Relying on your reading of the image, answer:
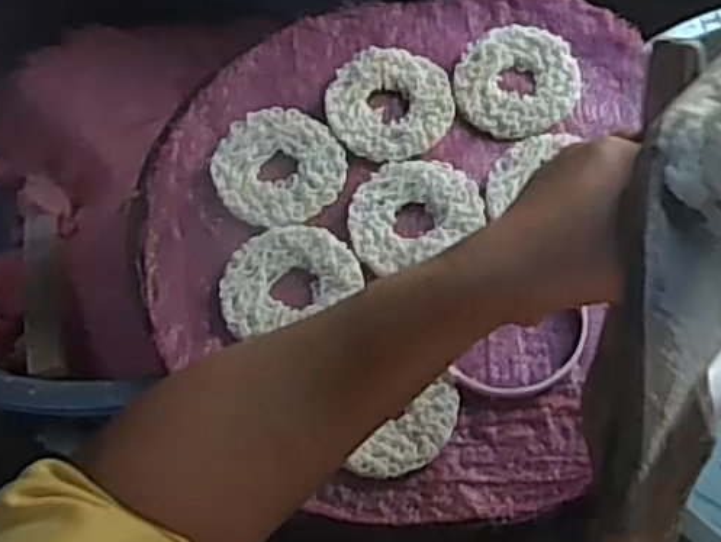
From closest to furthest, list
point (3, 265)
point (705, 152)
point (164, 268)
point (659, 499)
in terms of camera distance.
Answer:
point (705, 152) < point (659, 499) < point (164, 268) < point (3, 265)

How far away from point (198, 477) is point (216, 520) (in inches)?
0.87

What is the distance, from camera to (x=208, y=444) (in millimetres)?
337

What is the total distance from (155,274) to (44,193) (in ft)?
0.766

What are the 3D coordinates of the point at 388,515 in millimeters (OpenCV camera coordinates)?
(14, 125, 453)

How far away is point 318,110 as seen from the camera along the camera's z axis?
561mm

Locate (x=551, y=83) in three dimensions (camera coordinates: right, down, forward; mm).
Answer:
(122, -120, 563)

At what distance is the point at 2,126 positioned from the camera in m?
0.735

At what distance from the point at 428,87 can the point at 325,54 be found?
0.236 feet

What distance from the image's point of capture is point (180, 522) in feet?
1.109

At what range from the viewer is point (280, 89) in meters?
0.571

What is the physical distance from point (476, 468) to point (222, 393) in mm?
184

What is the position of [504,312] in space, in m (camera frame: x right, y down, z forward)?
(0.058, 0.017, 0.354)

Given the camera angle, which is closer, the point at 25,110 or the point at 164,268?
the point at 164,268

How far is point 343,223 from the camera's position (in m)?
0.530

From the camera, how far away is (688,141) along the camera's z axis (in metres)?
0.296

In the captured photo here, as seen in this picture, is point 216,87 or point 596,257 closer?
point 596,257

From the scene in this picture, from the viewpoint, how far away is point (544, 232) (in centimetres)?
33.6

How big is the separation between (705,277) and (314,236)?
0.880 ft

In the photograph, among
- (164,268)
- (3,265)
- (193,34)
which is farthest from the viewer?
(193,34)

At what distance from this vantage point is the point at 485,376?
1.614ft

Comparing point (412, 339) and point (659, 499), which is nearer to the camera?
point (412, 339)

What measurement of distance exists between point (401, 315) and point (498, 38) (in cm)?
29.8
